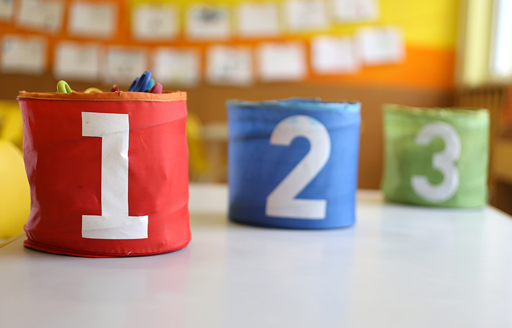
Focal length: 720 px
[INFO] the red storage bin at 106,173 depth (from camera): 67.0 cm
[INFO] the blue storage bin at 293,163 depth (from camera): 81.2 cm
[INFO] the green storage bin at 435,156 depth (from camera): 99.5 cm
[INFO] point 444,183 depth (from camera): 99.4 cm
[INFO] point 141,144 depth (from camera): 67.7 cm
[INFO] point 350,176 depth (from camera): 83.8 cm
